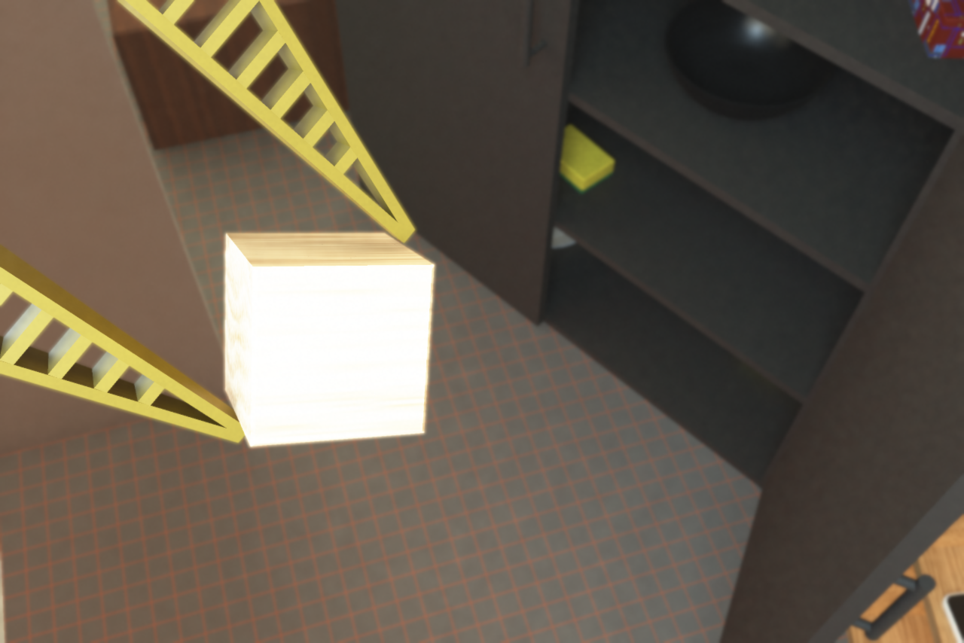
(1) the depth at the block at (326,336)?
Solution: Approx. 0.19 m
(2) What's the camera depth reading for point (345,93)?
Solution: Approx. 1.68 m
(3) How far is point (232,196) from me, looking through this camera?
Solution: Approx. 1.61 m
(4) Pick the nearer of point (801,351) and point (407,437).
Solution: Point (801,351)
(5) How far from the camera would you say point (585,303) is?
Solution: Approx. 1.48 m
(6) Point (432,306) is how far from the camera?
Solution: Approx. 1.49 m
